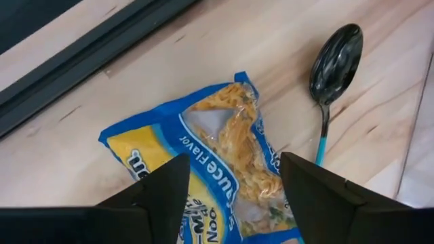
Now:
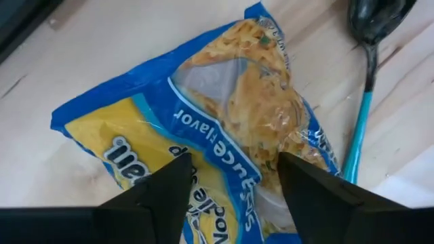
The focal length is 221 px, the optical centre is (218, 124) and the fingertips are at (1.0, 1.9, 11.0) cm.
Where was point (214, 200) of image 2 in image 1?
[208, 207]
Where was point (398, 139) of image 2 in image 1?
[346, 173]
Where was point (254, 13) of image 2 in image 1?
[241, 78]
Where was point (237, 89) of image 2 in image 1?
[226, 127]
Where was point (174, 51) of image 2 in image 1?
[186, 97]
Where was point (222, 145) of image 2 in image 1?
[214, 164]
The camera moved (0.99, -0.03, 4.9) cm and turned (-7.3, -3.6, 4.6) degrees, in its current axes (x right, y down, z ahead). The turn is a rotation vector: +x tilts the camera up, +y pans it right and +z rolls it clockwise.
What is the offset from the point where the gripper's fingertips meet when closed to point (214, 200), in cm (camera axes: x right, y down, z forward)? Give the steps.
Same point in image 1: (208, 207)
Lens distortion: small
Corrected for the turn = (208, 207) rotated by (7.3, 3.6, -4.6) degrees = (227, 176)
Shift in y = 176 - 200 = -24 px
Pixels from centre = 176 - 124 = 52 px
Depth = (focal length * move down - pixels from centre * move ahead) / shift = (221 * (-0.03) - 52 * 4.9) / (-24) = (-6.63 - 254.8) / (-24) = -261.43 / (-24) = 10.9 cm
Right of the camera = (x - centre x) * depth / focal length = (214 - 218) * 10.9 / 221 = -0.2 cm
Down from the camera = (y - centre y) * depth / focal length = (200 - 124) * 10.9 / 221 = 3.7 cm
Offset = (right, down, depth) - fingertips = (-0.2, 3.7, 10.9) - (1.0, 1.9, 11.0) = (-1.2, 1.8, -0.1) cm
If I closed now, would that point be between the fingertips? maybe
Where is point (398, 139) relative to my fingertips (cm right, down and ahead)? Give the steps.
Same point in image 1: (346, 173)
Lens distortion: small
Corrected for the turn = (346, 173) rotated by (7.3, 3.6, -4.6) degrees = (365, 134)
Shift in x = 365 - 398 = -33 px
Pixels from centre = 365 - 218 = 147 px
Depth = (focal length * move right - pixels from centre * move ahead) / shift = (221 * 0.99 - 147 * 4.9) / (-33) = (218.79 - 720.3) / (-33) = -501.51 / (-33) = 15.2 cm
Right of the camera ~ 12.6 cm
Down from the camera ~ 1.1 cm
Offset = (right, down, depth) - fingertips = (12.6, 1.1, 15.2) - (1.0, 1.9, 11.0) = (11.6, -0.8, 4.2) cm
If I closed now, would that point be between the fingertips? no
